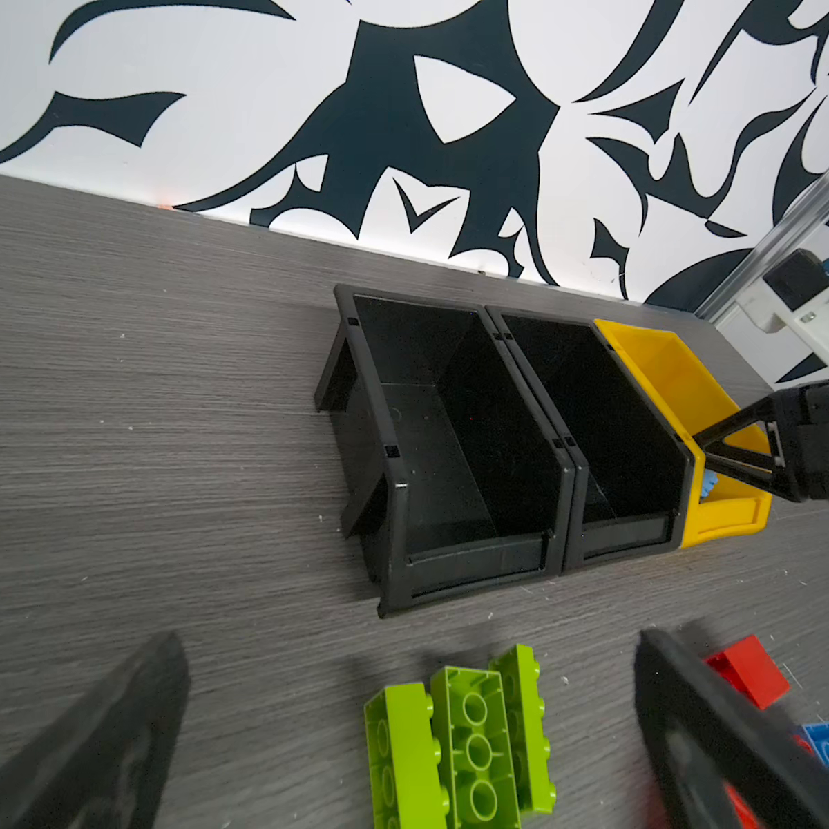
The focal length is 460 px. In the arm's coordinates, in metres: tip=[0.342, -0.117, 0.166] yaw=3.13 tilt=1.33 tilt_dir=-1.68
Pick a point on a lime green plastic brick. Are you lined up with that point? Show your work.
Lime green plastic brick: at (468, 715)
Going straight down, the gripper lands at: (267, 803)
Offset right in the image ≈ 0.089 m
Offset up in the image ≈ 0.035 m
Image right, in the arm's axes = (cos(yaw), sin(yaw)) = (cos(3.13), sin(3.13)) = (-1.000, 0.012)
Image up, in the arm's axes = (-sin(yaw), cos(yaw)) = (-0.012, -1.000)
Move = offset right · image right + offset up · image up = 0.089 · (-1.000, 0.012) + 0.035 · (-0.012, -1.000) = (-0.089, -0.034) m
New position = tip + move = (0.342, -0.117) + (-0.089, -0.034) = (0.253, -0.151) m
Distance to move = √((-0.089)² + (-0.034)²) = 0.095 m
Lined up (within 0.02 m)? 0.095 ≥ 0.02, so no
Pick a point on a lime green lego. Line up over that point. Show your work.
Lime green lego: at (409, 796)
Going straight down, the gripper lands at: (267, 803)
Offset right in the image ≈ 0.050 m
Offset up in the image ≈ 0.001 m
Image right, in the arm's axes = (cos(yaw), sin(yaw)) = (cos(3.13), sin(3.13)) = (-1.000, 0.012)
Image up, in the arm's axes = (-sin(yaw), cos(yaw)) = (-0.012, -1.000)
Move = offset right · image right + offset up · image up = 0.050 · (-1.000, 0.012) + 0.001 · (-0.012, -1.000) = (-0.050, 0.000) m
New position = tip + move = (0.342, -0.117) + (-0.050, 0.000) = (0.292, -0.117) m
Distance to move = √((-0.050)² + 0.000²) = 0.050 m
Already lined up (within 0.02 m)? 0.050 ≥ 0.02, so no
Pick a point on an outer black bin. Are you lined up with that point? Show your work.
Outer black bin: at (454, 456)
Going straight down, the gripper lands at: (267, 803)
Offset right in the image ≈ 0.099 m
Offset up in the image ≈ 0.199 m
Image right, in the arm's axes = (cos(yaw), sin(yaw)) = (cos(3.13), sin(3.13)) = (-1.000, 0.012)
Image up, in the arm's axes = (-sin(yaw), cos(yaw)) = (-0.012, -1.000)
Move = offset right · image right + offset up · image up = 0.099 · (-1.000, 0.012) + 0.199 · (-0.012, -1.000) = (-0.101, -0.198) m
New position = tip + move = (0.342, -0.117) + (-0.101, -0.198) = (0.241, -0.315) m
Distance to move = √((-0.101)² + (-0.198)²) = 0.222 m
Lined up (within 0.02 m)? 0.222 ≥ 0.02, so no
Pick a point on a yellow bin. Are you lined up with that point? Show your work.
Yellow bin: at (694, 404)
Going straight down, the gripper lands at: (267, 803)
Offset right in the image ≈ 0.325 m
Offset up in the image ≈ 0.281 m
Image right, in the arm's axes = (cos(yaw), sin(yaw)) = (cos(3.13), sin(3.13)) = (-1.000, 0.012)
Image up, in the arm's axes = (-sin(yaw), cos(yaw)) = (-0.012, -1.000)
Move = offset right · image right + offset up · image up = 0.325 · (-1.000, 0.012) + 0.281 · (-0.012, -1.000) = (-0.328, -0.277) m
New position = tip + move = (0.342, -0.117) + (-0.328, -0.277) = (0.014, -0.394) m
Distance to move = √((-0.328)² + (-0.277)²) = 0.429 m
Lined up (within 0.02 m)? 0.429 ≥ 0.02, so no
